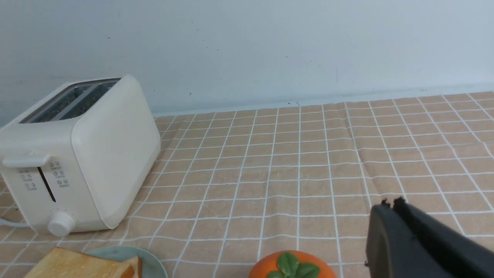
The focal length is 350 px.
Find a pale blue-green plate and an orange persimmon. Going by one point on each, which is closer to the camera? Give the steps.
Pale blue-green plate: at (117, 253), depth ≈ 43.9 cm
Orange persimmon: at (290, 263), depth ≈ 33.0 cm
Comparison: 33.0 < 43.9
Answer: orange persimmon
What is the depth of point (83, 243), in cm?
48.4
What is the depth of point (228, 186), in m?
0.549
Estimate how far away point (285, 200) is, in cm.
49.9
